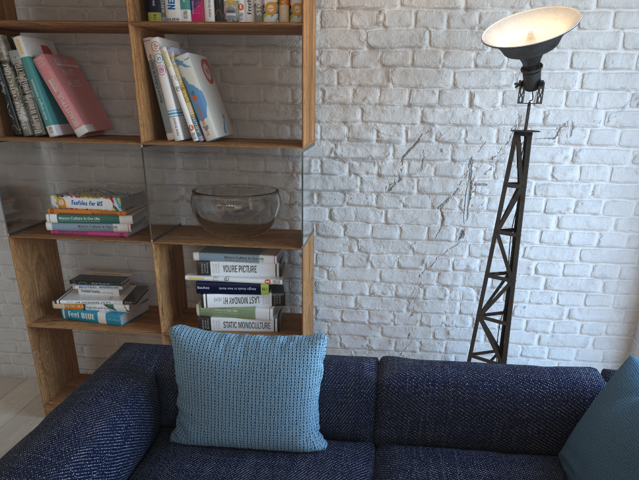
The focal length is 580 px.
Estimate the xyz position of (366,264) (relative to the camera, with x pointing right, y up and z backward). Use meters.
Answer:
(0.23, -0.12, -2.87)

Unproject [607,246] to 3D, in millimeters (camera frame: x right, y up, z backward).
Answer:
(1347, -30, -2720)

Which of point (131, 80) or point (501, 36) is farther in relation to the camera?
point (131, 80)

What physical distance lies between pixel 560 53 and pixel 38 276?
2.54 m

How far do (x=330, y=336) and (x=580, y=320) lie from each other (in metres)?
1.25

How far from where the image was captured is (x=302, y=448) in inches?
71.6

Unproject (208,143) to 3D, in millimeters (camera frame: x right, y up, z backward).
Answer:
(-446, 379, -2437)

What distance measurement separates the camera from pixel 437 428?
1.91 meters

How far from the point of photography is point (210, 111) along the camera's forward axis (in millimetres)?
2473

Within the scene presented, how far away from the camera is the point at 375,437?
1.98 metres

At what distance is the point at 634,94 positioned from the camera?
258 centimetres

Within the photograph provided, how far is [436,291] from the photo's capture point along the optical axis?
9.39 feet

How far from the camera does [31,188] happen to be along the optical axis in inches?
110

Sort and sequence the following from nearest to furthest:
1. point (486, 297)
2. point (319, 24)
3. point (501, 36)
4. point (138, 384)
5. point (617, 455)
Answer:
point (617, 455) → point (138, 384) → point (501, 36) → point (319, 24) → point (486, 297)

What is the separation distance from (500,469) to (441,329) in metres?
1.19

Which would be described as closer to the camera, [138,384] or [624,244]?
[138,384]

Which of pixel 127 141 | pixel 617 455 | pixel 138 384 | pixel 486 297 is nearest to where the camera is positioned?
pixel 617 455

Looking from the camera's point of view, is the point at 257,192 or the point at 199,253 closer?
the point at 199,253

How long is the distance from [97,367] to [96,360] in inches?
1.8

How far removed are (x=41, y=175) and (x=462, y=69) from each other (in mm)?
1997

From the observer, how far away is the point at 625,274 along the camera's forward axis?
108 inches

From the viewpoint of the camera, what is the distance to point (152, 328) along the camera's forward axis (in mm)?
2680

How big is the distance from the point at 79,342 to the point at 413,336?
184 cm
